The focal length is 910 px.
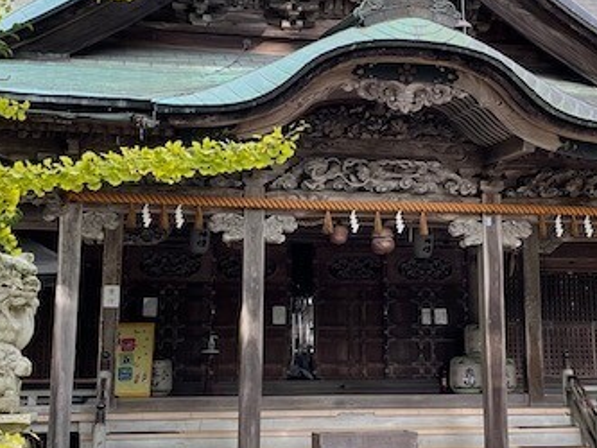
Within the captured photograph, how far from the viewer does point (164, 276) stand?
13571 millimetres

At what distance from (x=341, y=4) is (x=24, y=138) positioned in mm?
4369

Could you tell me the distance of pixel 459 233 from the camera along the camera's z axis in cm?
975

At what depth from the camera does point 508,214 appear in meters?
9.82

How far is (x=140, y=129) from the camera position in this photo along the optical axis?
8.41 meters

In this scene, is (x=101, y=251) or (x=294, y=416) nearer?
(x=294, y=416)

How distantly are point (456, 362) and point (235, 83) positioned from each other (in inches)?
270

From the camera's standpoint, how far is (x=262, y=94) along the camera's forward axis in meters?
8.43

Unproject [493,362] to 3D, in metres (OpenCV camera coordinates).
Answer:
(2.07, 1.46, 9.56)

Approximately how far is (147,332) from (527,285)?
5628 millimetres

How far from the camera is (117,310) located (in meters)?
12.6

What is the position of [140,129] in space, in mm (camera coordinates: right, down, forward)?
(-1431, -870, 8412)

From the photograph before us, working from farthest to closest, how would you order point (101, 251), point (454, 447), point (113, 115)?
point (101, 251) → point (454, 447) → point (113, 115)

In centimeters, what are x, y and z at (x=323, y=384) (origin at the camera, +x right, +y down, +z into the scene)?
(39, 237, 1368)

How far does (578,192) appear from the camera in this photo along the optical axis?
1006 cm

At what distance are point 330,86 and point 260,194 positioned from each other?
1.40 meters

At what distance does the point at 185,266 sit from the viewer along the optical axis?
13.6m

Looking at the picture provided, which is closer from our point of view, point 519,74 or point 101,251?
point 519,74

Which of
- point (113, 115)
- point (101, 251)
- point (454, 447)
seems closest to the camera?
point (113, 115)

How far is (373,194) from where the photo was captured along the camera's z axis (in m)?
9.75

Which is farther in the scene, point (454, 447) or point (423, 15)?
point (454, 447)

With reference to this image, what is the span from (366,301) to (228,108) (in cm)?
632

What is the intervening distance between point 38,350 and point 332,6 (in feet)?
22.0
